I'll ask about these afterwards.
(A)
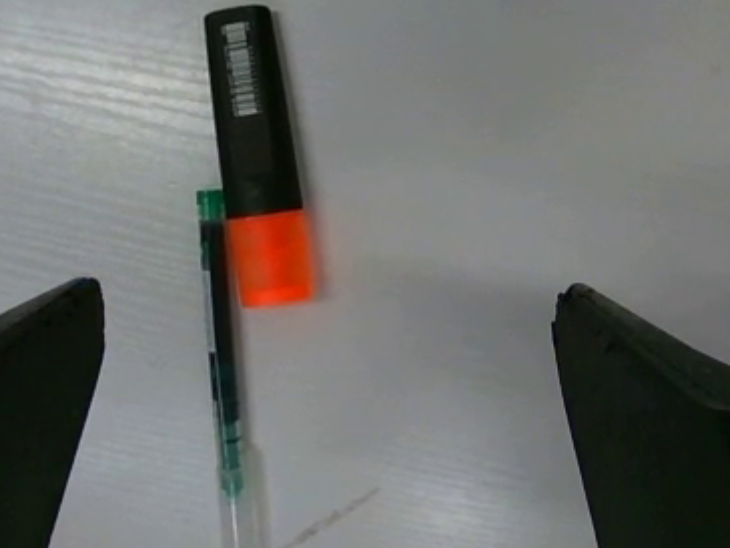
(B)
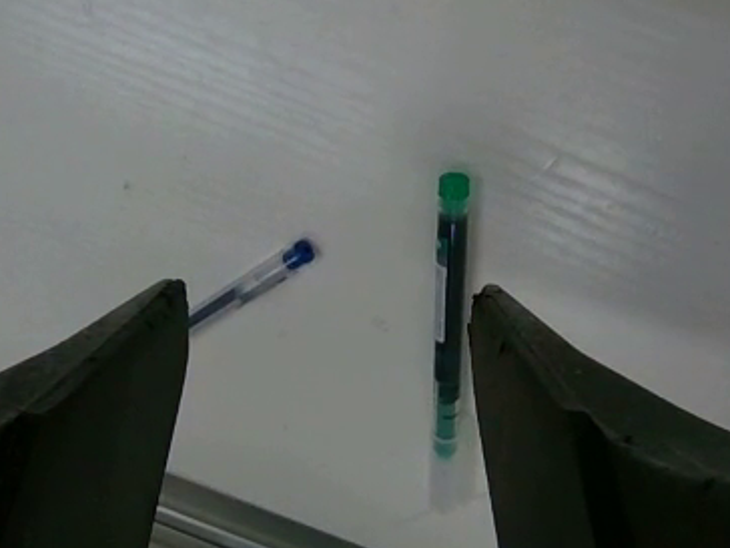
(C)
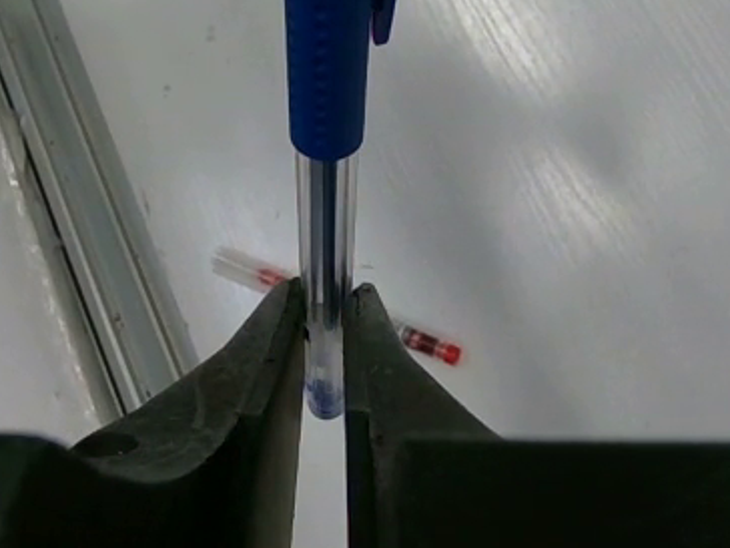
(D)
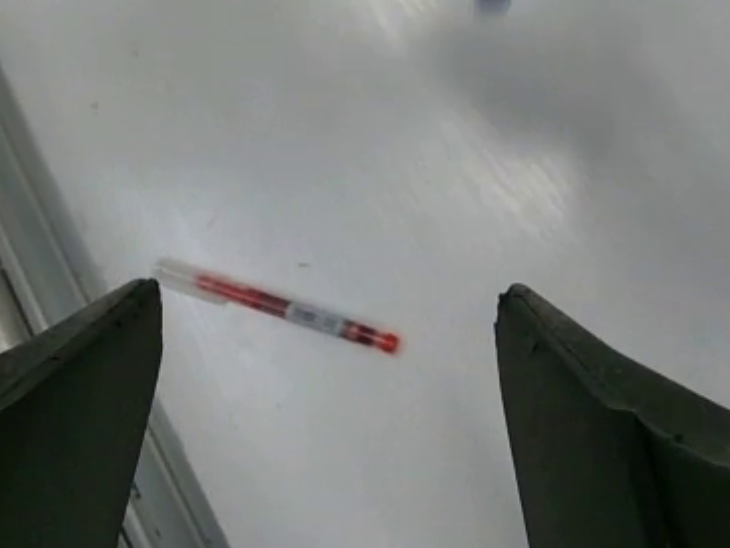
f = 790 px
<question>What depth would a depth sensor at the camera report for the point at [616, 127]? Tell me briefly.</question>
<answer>About 14.6 inches.</answer>
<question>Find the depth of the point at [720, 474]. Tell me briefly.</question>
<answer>I'd estimate 2.5 inches.</answer>
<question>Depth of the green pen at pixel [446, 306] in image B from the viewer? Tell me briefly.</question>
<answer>I'd estimate 10.3 inches.</answer>
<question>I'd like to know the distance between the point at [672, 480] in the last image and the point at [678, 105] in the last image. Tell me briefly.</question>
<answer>Close to 13.2 inches.</answer>
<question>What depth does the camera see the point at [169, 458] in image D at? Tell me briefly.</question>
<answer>It's 17.0 inches away.</answer>
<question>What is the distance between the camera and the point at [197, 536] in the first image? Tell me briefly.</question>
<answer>I'd say 12.1 inches.</answer>
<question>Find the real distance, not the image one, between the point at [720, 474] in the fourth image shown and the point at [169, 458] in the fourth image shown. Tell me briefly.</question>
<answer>They're about 15.8 inches apart.</answer>
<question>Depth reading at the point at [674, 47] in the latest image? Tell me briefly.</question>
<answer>Approximately 14.3 inches.</answer>
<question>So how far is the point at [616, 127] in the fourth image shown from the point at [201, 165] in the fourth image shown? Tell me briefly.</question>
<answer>roughly 8.6 inches</answer>
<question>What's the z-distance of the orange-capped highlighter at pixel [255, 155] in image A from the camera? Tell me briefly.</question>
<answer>Looks like 10.6 inches.</answer>
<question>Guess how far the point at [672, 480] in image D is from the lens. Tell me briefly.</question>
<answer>Maybe 2.7 inches.</answer>
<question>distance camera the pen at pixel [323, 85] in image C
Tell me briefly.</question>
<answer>It's about 3.9 inches away.</answer>
